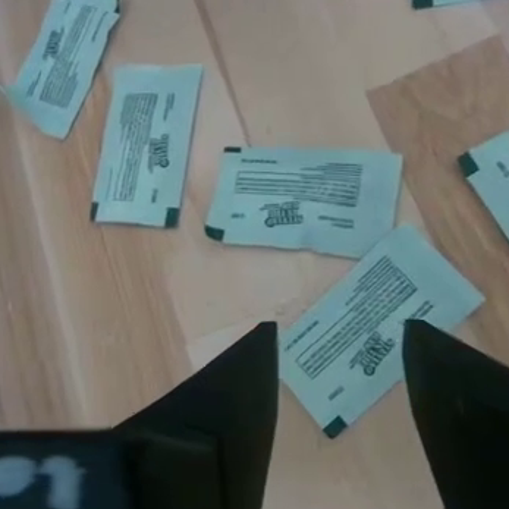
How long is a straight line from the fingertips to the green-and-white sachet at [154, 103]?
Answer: 12.3 cm
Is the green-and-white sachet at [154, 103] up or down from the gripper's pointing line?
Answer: up
